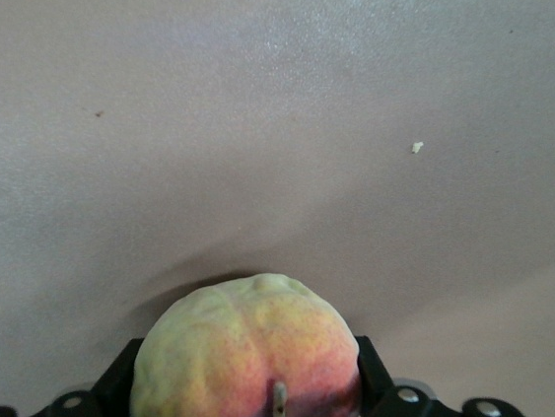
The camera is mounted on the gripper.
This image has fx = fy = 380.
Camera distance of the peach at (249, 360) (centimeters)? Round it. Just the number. 11
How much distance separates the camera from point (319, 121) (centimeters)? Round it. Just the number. 15
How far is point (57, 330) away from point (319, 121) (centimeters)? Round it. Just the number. 14
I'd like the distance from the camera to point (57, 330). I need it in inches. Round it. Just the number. 6
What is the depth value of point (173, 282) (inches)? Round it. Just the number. 6
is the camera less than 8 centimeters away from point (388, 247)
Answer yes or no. no
